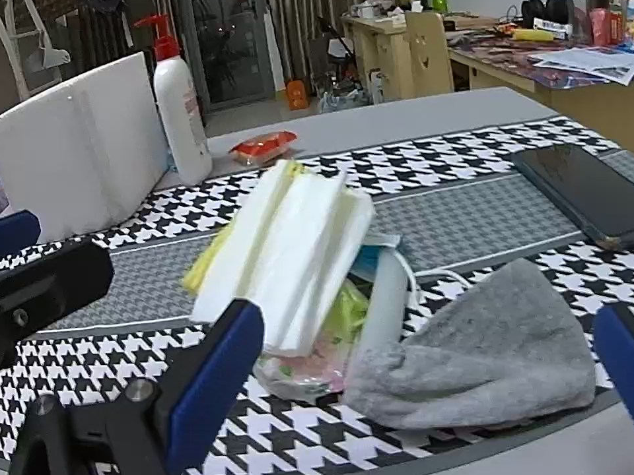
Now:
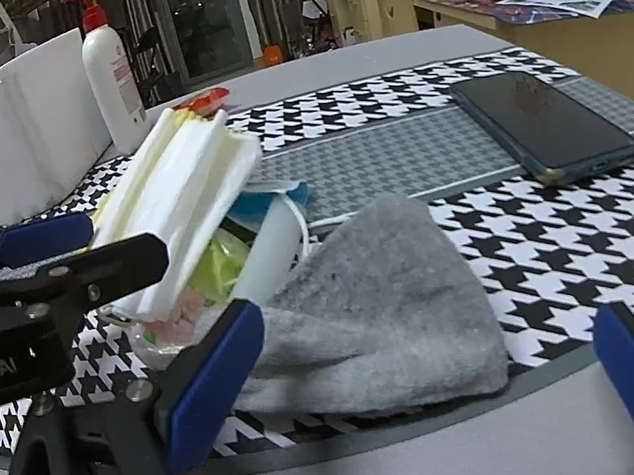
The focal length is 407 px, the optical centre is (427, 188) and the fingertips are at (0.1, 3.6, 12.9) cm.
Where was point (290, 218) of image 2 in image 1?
[399, 268]
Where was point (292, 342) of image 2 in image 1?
[444, 372]
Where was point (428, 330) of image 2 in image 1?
[543, 360]
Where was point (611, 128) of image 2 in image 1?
out of view
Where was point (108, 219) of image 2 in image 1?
[237, 260]
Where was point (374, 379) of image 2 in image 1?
[509, 397]
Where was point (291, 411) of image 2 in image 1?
[438, 426]
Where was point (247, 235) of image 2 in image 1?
[359, 282]
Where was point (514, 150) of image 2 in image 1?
[577, 218]
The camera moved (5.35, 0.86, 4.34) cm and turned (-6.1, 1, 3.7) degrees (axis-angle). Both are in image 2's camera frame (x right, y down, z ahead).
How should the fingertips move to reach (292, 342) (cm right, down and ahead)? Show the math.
Match in image 1: (444, 372)
Lens distortion: too large to triangulate
Depth by eye ≈ 12.3 cm
Right of the camera ≈ -4.5 cm
Down from the camera ≈ 5.1 cm
From the fingertips = (right, down, depth) - fingertips = (-4.5, 5.1, 12.3) - (0.1, 3.6, 12.9) = (-4.6, 1.5, -0.6) cm
Would closing now pinch that exact spot? maybe
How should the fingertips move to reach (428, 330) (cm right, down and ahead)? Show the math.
Match in image 1: (543, 360)
Lens distortion: too large to triangulate
Depth by eye ≈ 13.2 cm
Right of the camera ≈ 0.1 cm
Down from the camera ≈ 4.8 cm
From the fingertips = (right, down, depth) - fingertips = (0.1, 4.8, 13.2) - (0.1, 3.6, 12.9) = (0.0, 1.2, 0.3) cm
Would closing now pinch that exact spot? maybe
